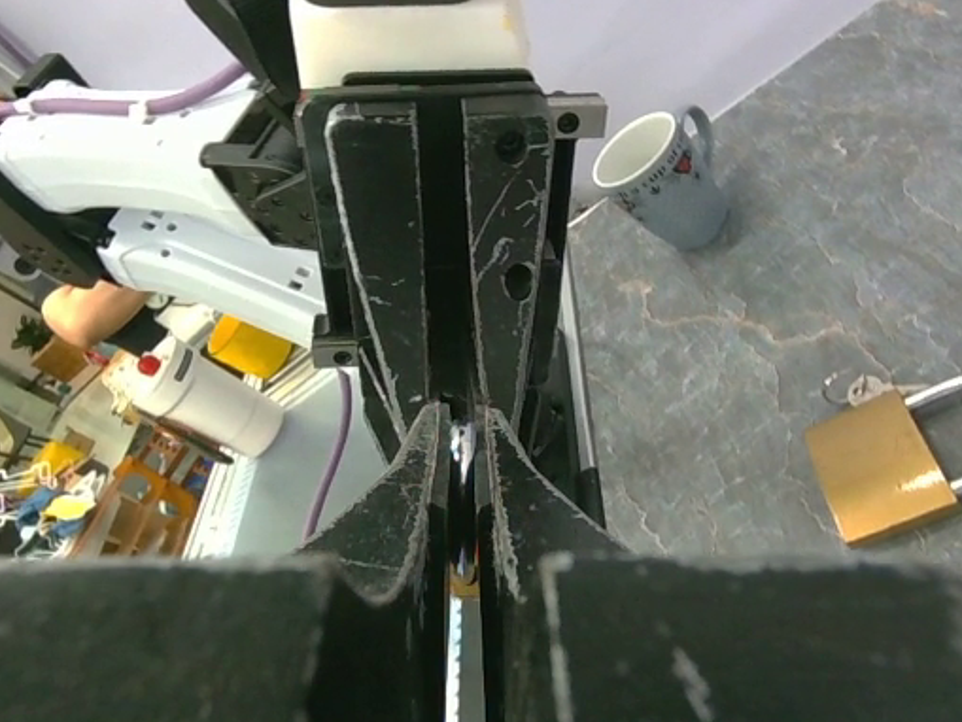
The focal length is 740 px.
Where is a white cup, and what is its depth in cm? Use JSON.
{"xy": [654, 169], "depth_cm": 49.0}
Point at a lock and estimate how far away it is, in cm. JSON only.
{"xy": [885, 486], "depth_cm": 33.1}
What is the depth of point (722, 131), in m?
0.610
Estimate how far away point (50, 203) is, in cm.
43.1
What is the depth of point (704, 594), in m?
0.034
